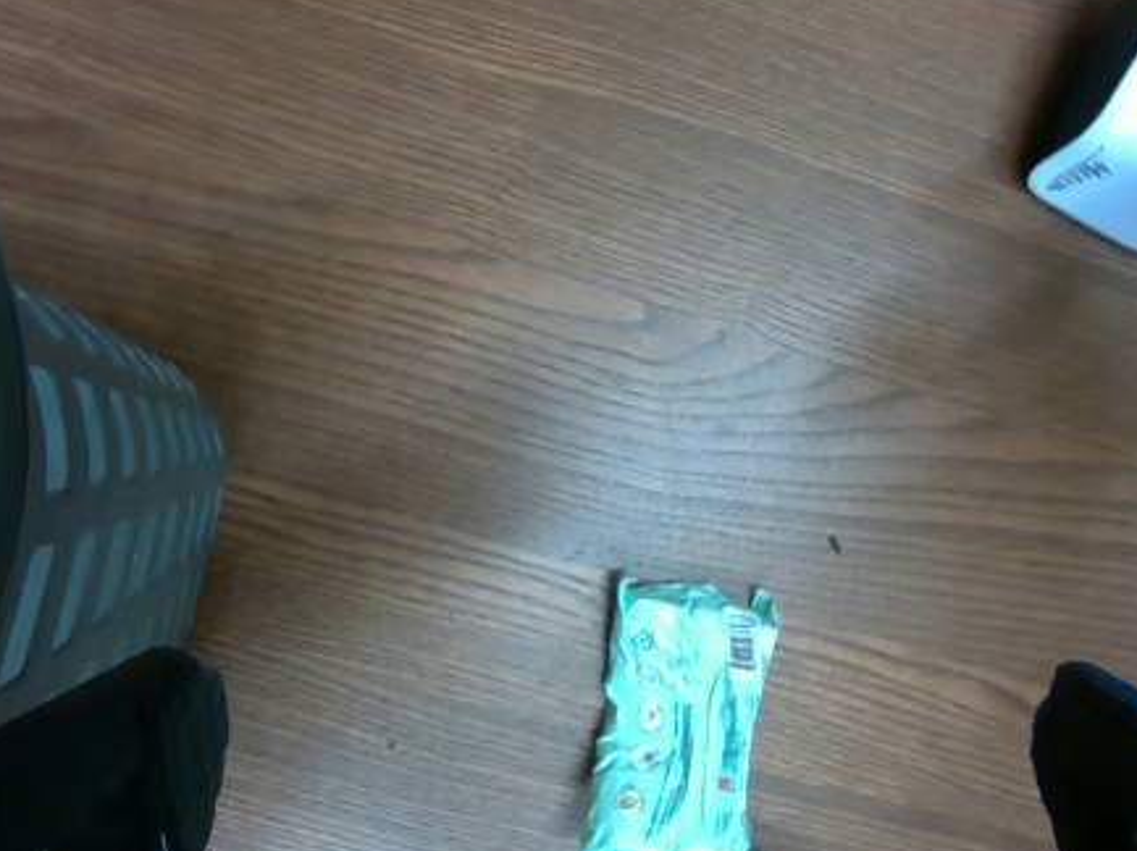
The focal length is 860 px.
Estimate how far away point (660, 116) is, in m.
0.401
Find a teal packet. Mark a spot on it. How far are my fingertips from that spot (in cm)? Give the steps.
Where the fingertips would meet: pixel (613, 700), depth ≈ 9.5 cm
Teal packet: pixel (689, 642), depth ≈ 37.1 cm
Forward = object depth - fingertip depth = 37.1 - 9.5 = 27.6 cm
Right of the fingertips ≈ 3.0 cm
Down from the fingertips ≈ 7.2 cm
Straight-line distance = √(forward² + right² + down²) = √(27.6² + 3.0² + 7.2²) = 28.7 cm
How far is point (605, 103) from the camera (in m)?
0.397
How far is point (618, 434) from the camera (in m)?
0.393
